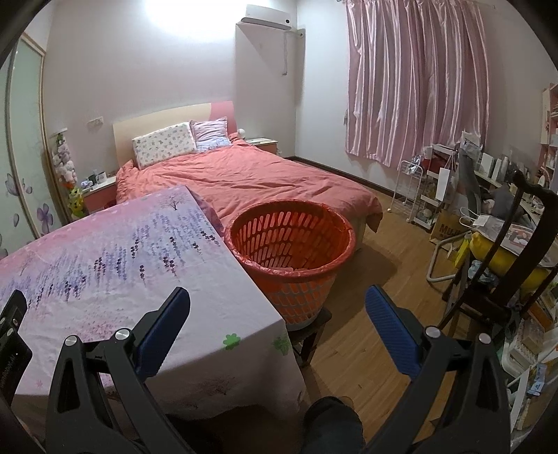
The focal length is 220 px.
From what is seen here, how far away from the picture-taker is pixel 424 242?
5.153 feet

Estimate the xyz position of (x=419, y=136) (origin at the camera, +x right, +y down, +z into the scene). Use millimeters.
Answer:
(1461, -944, 1753)

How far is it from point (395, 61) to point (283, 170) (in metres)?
1.876

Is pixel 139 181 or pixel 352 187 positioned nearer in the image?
pixel 352 187

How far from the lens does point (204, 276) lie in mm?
328

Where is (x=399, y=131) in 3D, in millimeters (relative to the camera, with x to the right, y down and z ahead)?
(1300, -1038, 1908)

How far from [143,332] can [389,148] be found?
8.438ft

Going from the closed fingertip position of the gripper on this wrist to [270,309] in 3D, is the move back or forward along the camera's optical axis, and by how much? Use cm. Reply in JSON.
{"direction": "forward", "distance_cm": 15.0}

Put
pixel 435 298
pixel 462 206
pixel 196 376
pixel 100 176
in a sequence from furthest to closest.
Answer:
pixel 100 176 > pixel 462 206 > pixel 435 298 > pixel 196 376

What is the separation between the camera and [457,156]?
4.288 ft

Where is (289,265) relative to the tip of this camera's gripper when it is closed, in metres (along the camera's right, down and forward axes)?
(0.031, 0.079, 0.512)

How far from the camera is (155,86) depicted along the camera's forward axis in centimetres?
171.2

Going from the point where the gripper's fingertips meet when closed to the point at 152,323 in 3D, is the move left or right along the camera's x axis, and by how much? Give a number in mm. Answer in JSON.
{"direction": "left", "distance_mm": 54}

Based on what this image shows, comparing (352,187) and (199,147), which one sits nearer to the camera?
(352,187)

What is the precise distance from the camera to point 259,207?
0.550m

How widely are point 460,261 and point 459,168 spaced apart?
0.754 meters

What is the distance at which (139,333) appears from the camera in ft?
0.215

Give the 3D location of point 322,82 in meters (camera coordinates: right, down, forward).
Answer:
(0.613, -2.026, 2.494)

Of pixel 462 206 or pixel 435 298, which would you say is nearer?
pixel 435 298

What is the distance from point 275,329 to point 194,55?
2.805 m

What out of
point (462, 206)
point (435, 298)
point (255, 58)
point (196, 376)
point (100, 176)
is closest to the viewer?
point (196, 376)

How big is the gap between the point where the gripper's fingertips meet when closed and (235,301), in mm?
185

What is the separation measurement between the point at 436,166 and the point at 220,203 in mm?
1775

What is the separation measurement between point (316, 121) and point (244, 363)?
3.191 meters

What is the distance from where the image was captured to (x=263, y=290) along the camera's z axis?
1.263 feet

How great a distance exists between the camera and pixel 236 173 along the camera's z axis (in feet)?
5.078

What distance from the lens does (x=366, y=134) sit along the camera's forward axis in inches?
91.17
